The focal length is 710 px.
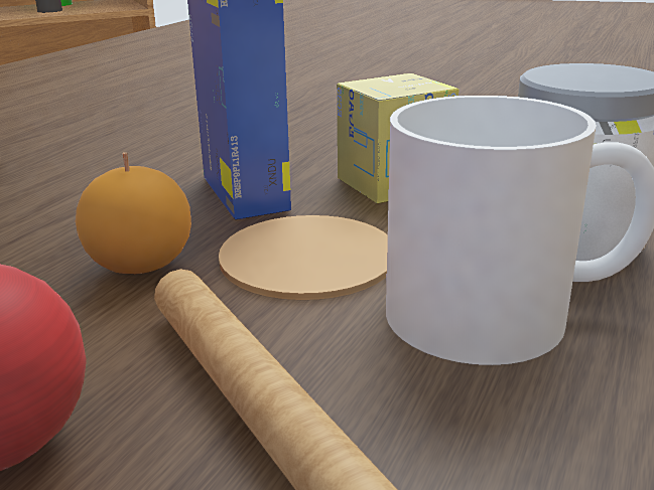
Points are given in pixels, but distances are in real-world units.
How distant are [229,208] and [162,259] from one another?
3.98 inches

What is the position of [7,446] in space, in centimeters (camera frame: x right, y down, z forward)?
(-10.7, 6.7, 23.4)

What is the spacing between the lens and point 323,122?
2.230 ft

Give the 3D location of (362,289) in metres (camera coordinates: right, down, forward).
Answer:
(0.019, 0.023, 0.381)

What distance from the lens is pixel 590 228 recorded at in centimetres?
38.4

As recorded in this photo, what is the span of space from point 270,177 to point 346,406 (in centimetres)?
21.1

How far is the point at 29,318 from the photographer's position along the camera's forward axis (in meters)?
0.239

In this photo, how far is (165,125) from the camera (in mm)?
682

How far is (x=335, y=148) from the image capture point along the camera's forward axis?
0.605 m

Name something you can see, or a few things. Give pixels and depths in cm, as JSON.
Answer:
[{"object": "coaster", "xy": [305, 257], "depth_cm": 40.9}, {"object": "mug", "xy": [497, 223], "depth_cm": 28.9}]

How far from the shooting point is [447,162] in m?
0.285

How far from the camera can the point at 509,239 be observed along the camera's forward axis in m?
0.292

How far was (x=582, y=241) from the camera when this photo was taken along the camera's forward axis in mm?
388

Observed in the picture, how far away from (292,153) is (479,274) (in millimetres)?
322
